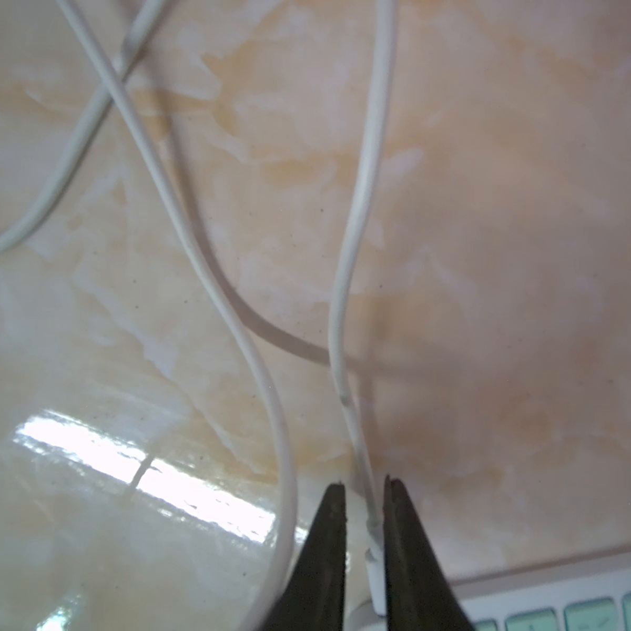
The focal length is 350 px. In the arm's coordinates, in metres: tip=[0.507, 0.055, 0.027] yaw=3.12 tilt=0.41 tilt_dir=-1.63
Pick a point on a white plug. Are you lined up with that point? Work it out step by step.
White plug: at (375, 568)
Where the gripper would land: (363, 484)
Gap right in the image ~ 0.004 m
Gap up in the image ~ -0.024 m
Image right, in the arm's axes = (cos(yaw), sin(yaw)) = (cos(3.12), sin(3.12)) = (-1.000, 0.022)
Image up, in the arm's axes = (-sin(yaw), cos(yaw)) = (-0.022, -1.000)
Move = gap right * image right + gap up * image up = 0.004 * (-1.000, 0.022) + (-0.024) * (-0.022, -1.000) = (-0.003, 0.024) m
Goal = tip + move = (0.507, 0.055) + (-0.003, 0.024) = (0.504, 0.079) m
Length of the move = sqrt((-0.003)**2 + 0.024**2) = 0.024 m
Lined up (within 0.02 m)? 0.024 >= 0.02, so no
